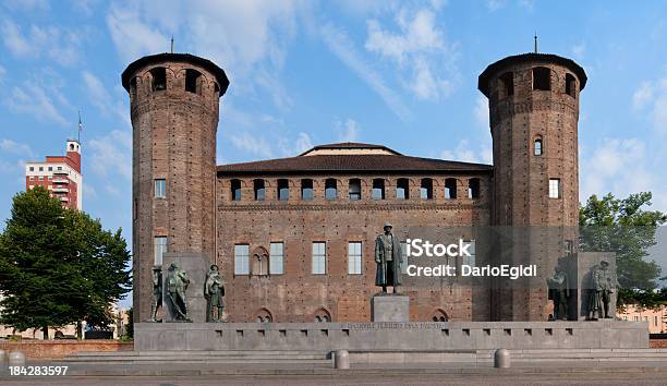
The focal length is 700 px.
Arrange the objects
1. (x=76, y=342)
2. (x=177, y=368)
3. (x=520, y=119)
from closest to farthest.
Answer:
(x=177, y=368), (x=76, y=342), (x=520, y=119)

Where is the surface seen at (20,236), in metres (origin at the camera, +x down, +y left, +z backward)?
(2.76, 20.06, -44.84)

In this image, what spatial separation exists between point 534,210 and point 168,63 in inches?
942

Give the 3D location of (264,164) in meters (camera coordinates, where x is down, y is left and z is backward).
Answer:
(-1.94, 4.64, -46.97)

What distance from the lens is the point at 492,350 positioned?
24938 millimetres

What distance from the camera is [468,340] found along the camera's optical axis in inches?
1022

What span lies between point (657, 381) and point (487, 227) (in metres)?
27.2

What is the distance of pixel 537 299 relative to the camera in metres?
40.9

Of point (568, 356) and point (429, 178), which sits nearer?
point (568, 356)

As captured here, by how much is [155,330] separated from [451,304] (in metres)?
22.8

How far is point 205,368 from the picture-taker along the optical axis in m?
20.7

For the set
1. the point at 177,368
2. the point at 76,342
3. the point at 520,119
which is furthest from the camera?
the point at 520,119

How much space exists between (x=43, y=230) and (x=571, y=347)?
34.0m

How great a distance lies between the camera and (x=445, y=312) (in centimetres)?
4394

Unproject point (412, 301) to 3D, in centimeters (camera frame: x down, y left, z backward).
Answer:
(685, -499, -4422)

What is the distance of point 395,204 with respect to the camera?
4494 centimetres

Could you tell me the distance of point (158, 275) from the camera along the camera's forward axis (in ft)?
92.2

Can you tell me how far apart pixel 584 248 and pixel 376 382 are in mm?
31366

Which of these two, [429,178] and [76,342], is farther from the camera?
[429,178]

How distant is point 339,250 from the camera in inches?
1751

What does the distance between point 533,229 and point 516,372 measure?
78.1 ft

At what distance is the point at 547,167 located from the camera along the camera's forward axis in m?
42.3
